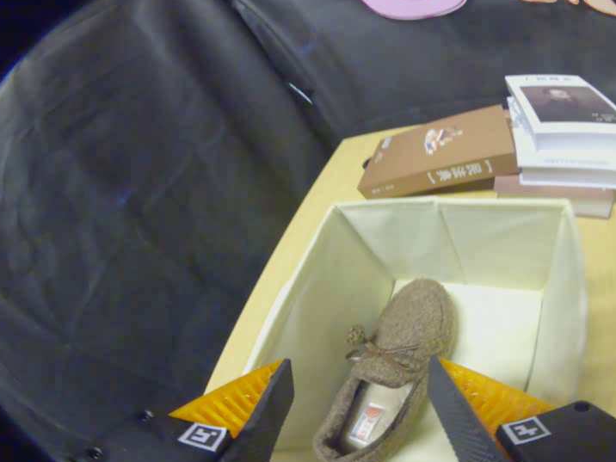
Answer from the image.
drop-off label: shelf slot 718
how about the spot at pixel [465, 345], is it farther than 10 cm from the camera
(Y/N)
Y
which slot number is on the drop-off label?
The drop-off label says slot 718.
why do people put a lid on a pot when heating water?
It keeps the heat in so the water boils faster.
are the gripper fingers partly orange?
Yes, orange and black.
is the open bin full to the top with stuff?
No, it's mostly empty inside.
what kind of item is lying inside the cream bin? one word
Shoe
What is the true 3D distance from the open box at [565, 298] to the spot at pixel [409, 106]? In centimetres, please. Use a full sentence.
The actual distance between the open box at [565, 298] and the spot at pixel [409, 106] is close to 75.7 cm.
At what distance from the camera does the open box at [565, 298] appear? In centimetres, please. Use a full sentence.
The distance between the lens and the open box at [565, 298] is 11.9 cm.
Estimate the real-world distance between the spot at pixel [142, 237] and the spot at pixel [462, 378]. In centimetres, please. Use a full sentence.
Going straight from the spot at pixel [142, 237] to the spot at pixel [462, 378] covers 62.9 cm.
